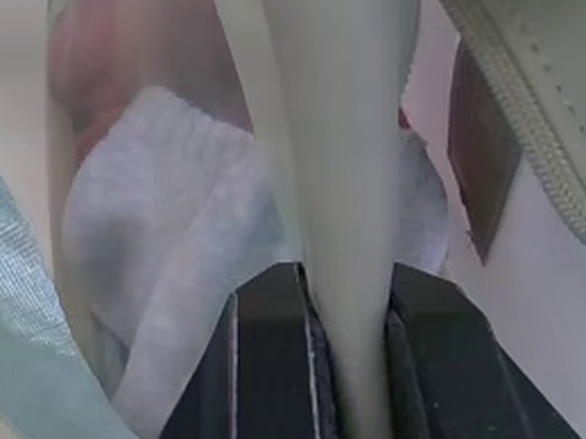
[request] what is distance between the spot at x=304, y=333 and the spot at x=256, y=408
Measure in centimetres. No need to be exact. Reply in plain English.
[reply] I'd say 1cm.
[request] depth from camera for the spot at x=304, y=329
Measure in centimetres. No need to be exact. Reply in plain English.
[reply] About 7cm from the camera.
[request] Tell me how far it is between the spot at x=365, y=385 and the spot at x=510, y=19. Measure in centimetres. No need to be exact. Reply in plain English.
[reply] It's about 6cm.
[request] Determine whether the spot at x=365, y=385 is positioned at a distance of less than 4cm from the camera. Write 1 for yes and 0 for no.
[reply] 0
